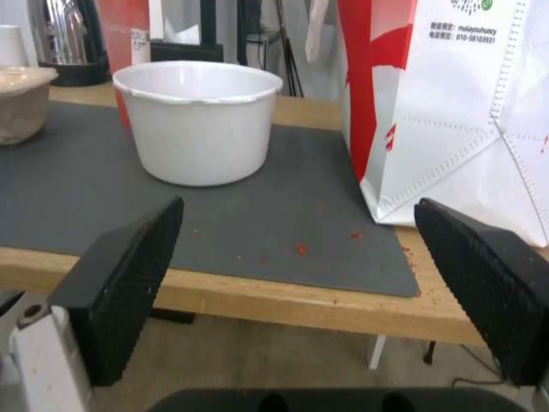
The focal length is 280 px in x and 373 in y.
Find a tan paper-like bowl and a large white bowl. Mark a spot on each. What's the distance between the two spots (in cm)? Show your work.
Tan paper-like bowl: at (19, 103), depth ≈ 39.6 cm
Large white bowl: at (197, 121), depth ≈ 31.7 cm
Offset in the image plane ≈ 27.8 cm
Depth offset = 39.6 - 31.7 = 7.9 cm
Total distance = sqrt(offset in the image plane^2 + depth offset^2) = sqrt(27.8^2 + 7.9^2) = 28.9 cm
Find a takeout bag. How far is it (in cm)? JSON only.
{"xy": [458, 109], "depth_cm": 27.2}
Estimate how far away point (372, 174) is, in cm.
32.5
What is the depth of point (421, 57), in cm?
26.6
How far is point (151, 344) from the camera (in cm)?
109.5
